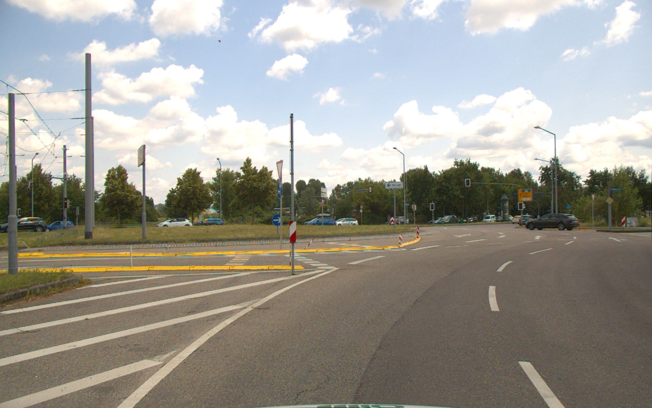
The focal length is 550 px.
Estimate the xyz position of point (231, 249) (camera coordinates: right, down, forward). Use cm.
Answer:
(-387, 178, 2124)

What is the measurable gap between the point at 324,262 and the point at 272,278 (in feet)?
12.0

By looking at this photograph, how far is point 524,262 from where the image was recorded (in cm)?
1667

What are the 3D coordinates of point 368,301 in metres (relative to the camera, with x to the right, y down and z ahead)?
(0.64, 1.65, 9.47)

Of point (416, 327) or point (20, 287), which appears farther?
point (20, 287)

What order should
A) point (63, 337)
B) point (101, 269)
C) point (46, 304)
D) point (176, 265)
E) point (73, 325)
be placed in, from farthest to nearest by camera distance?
point (176, 265) → point (101, 269) → point (46, 304) → point (73, 325) → point (63, 337)

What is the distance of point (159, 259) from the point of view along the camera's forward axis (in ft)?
55.4

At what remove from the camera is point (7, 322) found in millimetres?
7416

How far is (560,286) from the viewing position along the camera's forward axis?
1157 centimetres

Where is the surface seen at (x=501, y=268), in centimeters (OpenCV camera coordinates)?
(463, 177, 1494)

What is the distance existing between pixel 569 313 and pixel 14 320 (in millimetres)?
8236

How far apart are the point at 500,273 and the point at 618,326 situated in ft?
20.1

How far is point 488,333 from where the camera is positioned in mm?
7135

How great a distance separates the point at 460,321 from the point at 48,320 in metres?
5.84

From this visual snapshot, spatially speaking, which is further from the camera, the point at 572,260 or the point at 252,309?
the point at 572,260

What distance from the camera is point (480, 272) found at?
1418 centimetres

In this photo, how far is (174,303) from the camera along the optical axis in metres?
9.09

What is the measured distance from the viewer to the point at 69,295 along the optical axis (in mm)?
9798

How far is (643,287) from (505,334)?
6203 millimetres

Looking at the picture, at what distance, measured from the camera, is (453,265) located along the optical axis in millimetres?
15748

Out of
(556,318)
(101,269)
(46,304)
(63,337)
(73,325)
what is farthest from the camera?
(101,269)

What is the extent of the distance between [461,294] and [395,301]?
158 centimetres
